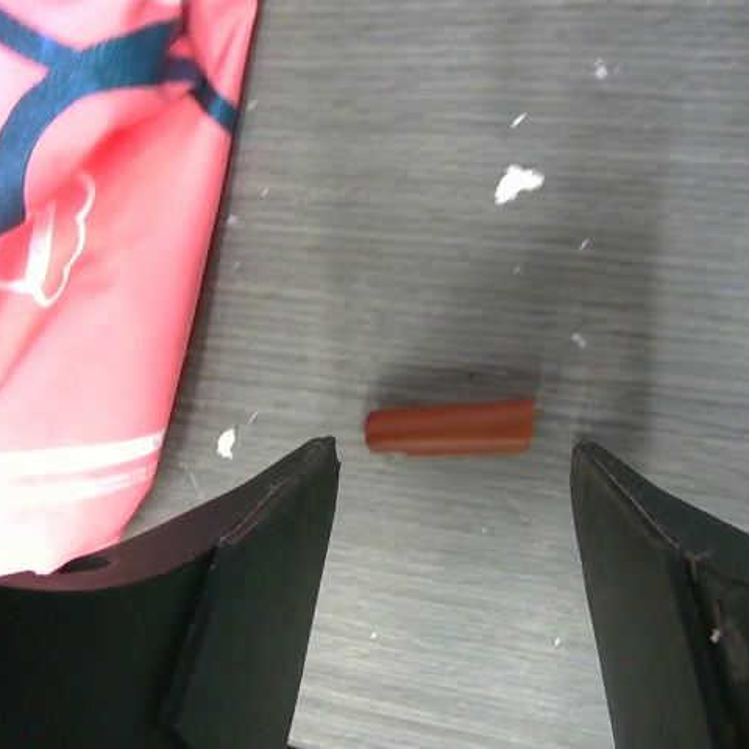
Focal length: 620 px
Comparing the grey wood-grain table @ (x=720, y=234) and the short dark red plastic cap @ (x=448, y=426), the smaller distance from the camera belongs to the grey wood-grain table.
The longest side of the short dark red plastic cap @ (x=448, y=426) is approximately 0.043 meters.
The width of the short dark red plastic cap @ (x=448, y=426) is 0.013 meters.
